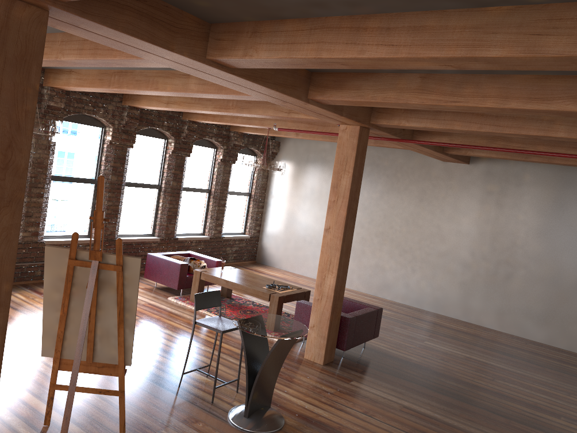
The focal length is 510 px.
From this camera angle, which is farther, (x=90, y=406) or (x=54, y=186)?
(x=54, y=186)

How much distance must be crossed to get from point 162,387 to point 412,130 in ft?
15.8

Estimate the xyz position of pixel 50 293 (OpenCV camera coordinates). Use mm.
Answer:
(-1799, 580, 3876)

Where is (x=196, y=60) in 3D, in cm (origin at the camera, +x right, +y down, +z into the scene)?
(-69, -117, 377)

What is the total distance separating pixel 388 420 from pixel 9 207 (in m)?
4.17

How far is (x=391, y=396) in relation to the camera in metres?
5.96

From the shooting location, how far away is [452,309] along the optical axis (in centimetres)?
1031

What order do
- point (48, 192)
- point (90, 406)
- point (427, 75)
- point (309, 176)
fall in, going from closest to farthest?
1. point (427, 75)
2. point (90, 406)
3. point (48, 192)
4. point (309, 176)

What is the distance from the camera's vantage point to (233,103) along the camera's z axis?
7.52 meters

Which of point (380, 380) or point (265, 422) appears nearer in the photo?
point (265, 422)

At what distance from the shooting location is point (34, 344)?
586 cm

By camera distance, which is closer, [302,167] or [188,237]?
[188,237]

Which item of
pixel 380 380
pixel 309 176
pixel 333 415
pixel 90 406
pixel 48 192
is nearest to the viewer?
pixel 90 406

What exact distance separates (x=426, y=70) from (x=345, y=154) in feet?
7.48

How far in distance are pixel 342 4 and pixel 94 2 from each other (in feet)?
4.90

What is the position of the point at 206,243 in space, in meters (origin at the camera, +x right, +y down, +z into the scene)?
(-1.84, 0.60, 11.48)

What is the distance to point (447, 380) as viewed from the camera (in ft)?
22.2

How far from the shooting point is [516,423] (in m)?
5.75

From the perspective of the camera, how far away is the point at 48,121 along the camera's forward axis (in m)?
5.40

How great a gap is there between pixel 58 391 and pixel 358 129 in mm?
4354

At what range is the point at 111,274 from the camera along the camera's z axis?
3.85 m

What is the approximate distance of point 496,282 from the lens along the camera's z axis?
32.3ft

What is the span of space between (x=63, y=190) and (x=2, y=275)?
602 centimetres
